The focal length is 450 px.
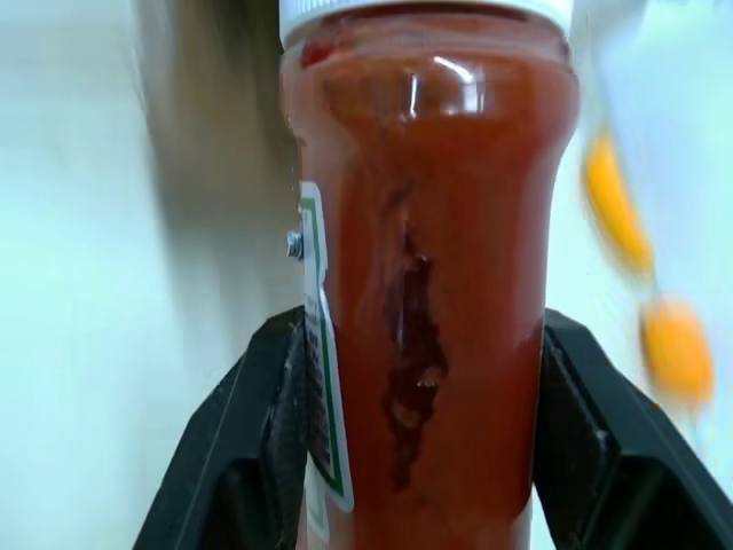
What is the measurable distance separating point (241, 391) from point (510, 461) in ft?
0.141

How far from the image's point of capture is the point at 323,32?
6.4 centimetres

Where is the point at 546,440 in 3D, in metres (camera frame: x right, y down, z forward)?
(0.030, 0.027, 0.073)

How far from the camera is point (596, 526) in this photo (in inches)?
2.41

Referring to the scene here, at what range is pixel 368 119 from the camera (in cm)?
6.0

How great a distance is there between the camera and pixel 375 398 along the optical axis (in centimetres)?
6.7

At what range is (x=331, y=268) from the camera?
0.069 m

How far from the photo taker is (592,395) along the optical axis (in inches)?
2.47

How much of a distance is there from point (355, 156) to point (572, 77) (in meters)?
0.035

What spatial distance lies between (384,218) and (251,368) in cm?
3.1

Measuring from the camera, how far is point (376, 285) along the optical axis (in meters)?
0.065

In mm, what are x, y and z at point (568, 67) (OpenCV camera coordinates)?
(31, -31, 66)

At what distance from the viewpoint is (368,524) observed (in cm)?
7.4

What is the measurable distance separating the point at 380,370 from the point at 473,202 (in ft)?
0.090

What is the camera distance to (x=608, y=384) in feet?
0.212

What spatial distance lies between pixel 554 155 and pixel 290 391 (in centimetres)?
5.4

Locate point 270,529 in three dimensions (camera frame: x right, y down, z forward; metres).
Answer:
(-0.013, 0.037, 0.066)
